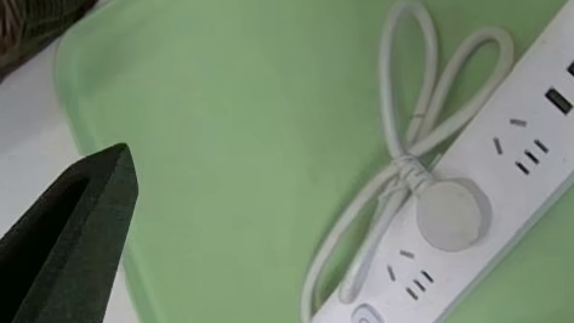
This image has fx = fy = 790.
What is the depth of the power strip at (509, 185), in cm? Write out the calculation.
True span ~ 4.9 cm
Edge pixels: (457, 138), (541, 213)
Span in pixels = sqrt((541 - 457)**2 + (213 - 138)**2) = 113 px
Distance = focal length * true span / span in pixels = 790 * 4.9 / 113 = 34.3 cm
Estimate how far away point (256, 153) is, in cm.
45.3
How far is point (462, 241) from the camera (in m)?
0.346
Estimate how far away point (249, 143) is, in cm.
45.4
